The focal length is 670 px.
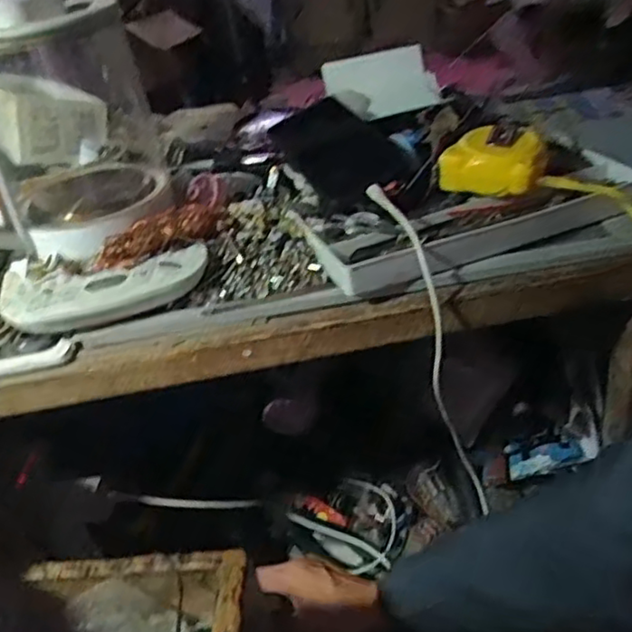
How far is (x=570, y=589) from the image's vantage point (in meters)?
0.497

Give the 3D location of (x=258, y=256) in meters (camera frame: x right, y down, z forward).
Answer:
(-0.049, -0.050, 0.568)

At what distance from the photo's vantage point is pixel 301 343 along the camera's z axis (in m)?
0.522

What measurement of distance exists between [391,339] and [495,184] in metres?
0.154

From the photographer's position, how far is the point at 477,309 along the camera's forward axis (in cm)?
52.1

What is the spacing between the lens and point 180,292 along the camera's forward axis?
539 millimetres

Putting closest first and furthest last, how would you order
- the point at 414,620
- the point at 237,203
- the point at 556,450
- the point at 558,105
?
the point at 414,620, the point at 237,203, the point at 556,450, the point at 558,105

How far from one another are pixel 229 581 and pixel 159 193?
0.350m

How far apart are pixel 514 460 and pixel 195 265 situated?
450 millimetres

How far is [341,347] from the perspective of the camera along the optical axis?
0.527 m

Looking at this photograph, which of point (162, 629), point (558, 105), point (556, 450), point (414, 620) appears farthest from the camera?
point (558, 105)

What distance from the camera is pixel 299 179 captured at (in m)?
0.613

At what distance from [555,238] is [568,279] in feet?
0.150

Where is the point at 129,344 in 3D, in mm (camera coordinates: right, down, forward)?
(-145, 22, 522)

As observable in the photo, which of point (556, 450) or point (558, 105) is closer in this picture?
point (556, 450)

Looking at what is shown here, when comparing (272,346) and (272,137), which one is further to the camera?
(272,137)

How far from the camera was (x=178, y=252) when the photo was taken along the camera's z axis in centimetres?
55.9

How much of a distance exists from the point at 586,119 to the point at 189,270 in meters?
1.669

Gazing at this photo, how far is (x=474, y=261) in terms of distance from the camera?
1.726 ft

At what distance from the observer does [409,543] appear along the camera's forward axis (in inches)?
30.69

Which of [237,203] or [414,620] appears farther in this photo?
[237,203]

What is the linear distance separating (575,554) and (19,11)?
581 millimetres

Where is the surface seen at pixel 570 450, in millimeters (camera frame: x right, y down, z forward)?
(285, 150, 751)
